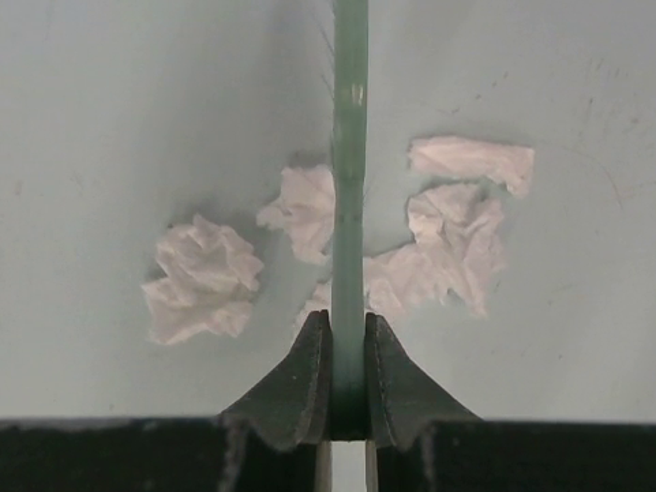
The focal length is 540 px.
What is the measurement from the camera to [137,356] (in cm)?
36.1

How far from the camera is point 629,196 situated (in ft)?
1.220

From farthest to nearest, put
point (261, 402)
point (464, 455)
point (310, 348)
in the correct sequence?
1. point (310, 348)
2. point (261, 402)
3. point (464, 455)

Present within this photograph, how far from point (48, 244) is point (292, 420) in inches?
13.39

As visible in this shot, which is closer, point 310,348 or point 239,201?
point 310,348

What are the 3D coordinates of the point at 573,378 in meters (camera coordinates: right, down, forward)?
(0.173, 0.093, 0.362)

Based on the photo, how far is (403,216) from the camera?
0.369m

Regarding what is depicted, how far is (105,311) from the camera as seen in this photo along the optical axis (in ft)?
1.189

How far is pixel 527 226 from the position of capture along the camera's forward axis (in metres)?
0.369

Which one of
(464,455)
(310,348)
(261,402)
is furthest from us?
(310,348)

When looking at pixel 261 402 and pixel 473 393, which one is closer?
pixel 261 402

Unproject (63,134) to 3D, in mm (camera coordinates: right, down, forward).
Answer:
(-179, -75, 371)

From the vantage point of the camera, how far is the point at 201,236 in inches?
14.42

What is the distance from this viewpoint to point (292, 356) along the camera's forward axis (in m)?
0.111

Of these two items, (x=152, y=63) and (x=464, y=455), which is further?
(x=152, y=63)

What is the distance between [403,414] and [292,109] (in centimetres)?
31.9

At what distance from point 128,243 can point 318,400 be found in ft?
0.999

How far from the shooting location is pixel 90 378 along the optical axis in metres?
0.359

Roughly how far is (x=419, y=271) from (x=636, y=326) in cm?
16.2

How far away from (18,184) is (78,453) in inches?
15.28

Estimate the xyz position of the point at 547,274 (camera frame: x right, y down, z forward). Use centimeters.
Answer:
(15.5, 2.0, 36.7)

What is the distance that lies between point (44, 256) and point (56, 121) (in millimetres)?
92

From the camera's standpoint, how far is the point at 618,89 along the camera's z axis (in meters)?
0.377
